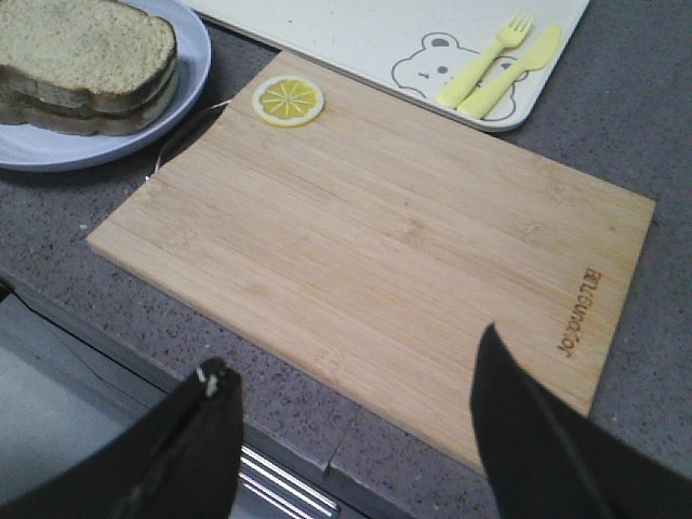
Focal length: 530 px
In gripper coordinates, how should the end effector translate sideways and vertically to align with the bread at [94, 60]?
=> You'd move 19.0 centimeters to the left and 6.1 centimeters up.
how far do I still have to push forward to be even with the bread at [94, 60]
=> That'd be 32.3 centimeters.
